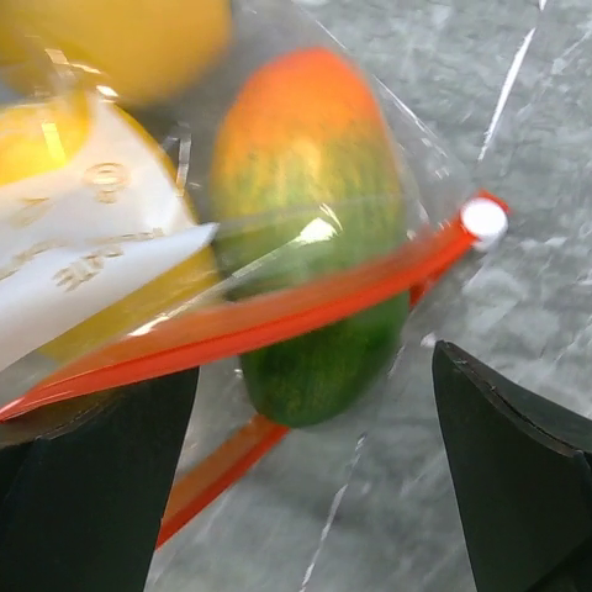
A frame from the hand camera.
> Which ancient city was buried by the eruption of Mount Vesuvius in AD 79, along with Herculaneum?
The Roman city of Pompeii was buried by that eruption.
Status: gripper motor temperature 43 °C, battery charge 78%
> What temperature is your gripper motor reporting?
43 °C
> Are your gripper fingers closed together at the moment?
No, they're apart.
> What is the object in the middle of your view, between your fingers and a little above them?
It looks like a mango, or a toy one, that is green at the bottom and orange-red at the top.
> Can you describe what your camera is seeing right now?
I see an open clear zip bag with red edging on a grey, white-veined surface, holding a green and orange mango-like fruit and some yellow items, with my two dark gripper fingers in front.
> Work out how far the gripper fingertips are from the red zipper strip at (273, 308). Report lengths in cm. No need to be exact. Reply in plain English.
Looks like 4 centimetres.
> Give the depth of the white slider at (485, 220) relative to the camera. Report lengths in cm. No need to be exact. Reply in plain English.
I'd estimate 19 centimetres.
